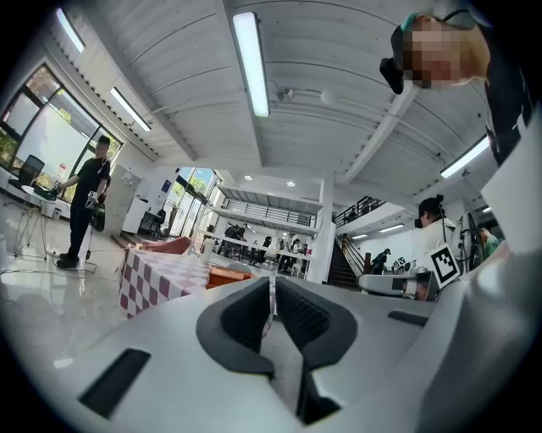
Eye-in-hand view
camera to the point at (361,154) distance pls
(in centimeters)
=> 186.3 centimeters.
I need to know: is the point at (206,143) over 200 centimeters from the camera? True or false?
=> True.
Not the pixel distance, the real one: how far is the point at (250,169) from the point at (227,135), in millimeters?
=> 892 millimeters.
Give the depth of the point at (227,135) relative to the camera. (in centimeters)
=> 225.7 centimeters.
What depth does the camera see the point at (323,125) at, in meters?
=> 1.640 meters.
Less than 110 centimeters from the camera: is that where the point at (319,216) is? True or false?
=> False.
